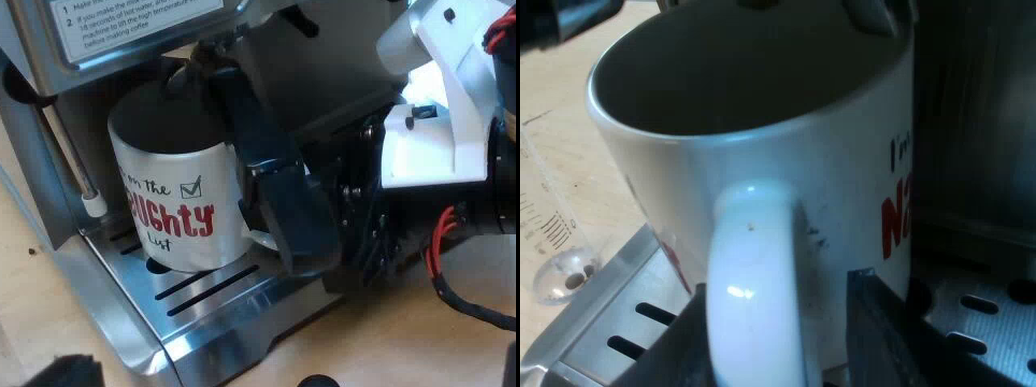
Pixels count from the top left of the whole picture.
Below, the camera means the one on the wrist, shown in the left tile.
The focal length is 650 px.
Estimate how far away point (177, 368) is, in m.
0.371
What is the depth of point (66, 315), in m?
0.459
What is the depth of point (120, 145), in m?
0.350
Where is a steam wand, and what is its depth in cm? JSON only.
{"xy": [79, 171], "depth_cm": 38.8}
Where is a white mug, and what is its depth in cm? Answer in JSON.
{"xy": [164, 187], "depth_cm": 35.5}
